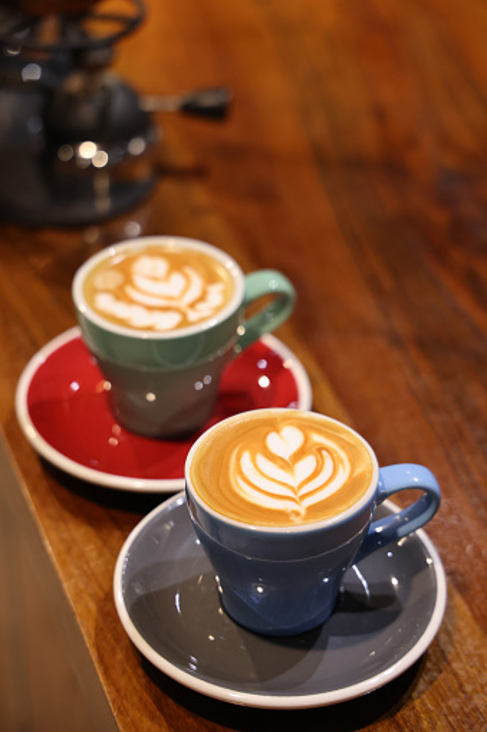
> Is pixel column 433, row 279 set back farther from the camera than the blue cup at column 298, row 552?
Yes
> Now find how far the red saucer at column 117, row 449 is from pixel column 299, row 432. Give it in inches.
5.2
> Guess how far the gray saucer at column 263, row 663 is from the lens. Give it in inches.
23.4
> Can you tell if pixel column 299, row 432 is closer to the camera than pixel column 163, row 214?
Yes
